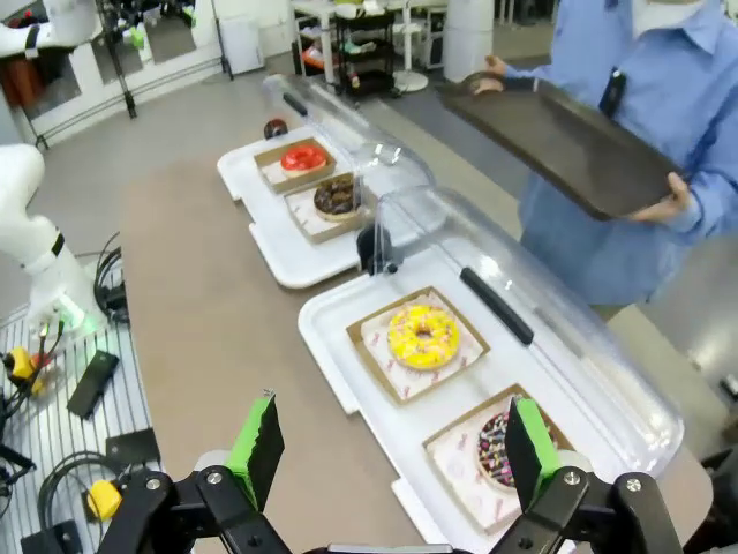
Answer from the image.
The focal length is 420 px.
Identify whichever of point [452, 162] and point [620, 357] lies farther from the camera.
Point [452, 162] is the more distant one.

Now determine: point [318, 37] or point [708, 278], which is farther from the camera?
My answer is point [318, 37].

